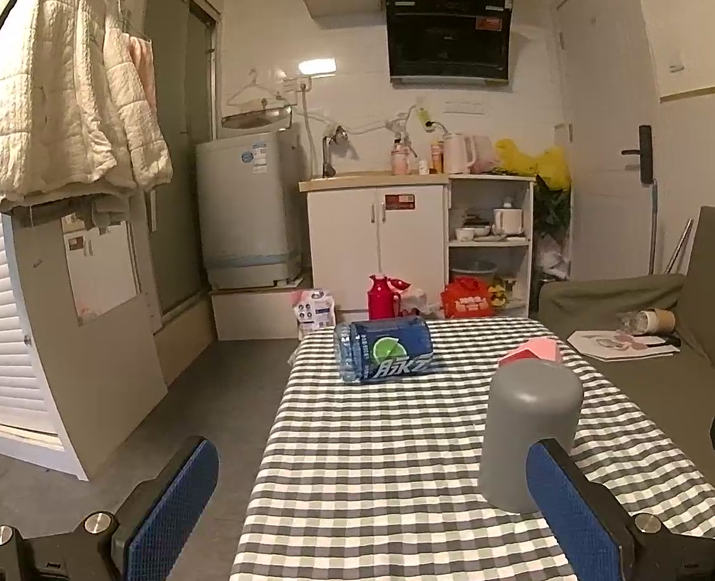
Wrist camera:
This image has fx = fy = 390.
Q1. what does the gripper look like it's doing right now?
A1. Reaching for the grey cylinder

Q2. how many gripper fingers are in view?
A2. Two

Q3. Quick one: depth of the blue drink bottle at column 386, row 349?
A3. 44.4 cm

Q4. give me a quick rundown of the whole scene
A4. A small room with a table under a checkered cloth, holding a bottle lying on its side, a grey rounded cylinder and something pink and red. Behind it are a washing machine, a white cabinet with a sink tap and shelves, and a door. Clothes hang on the left and a sofa sits on the right.

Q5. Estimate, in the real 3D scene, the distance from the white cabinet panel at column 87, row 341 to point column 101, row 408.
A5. 22.4 cm

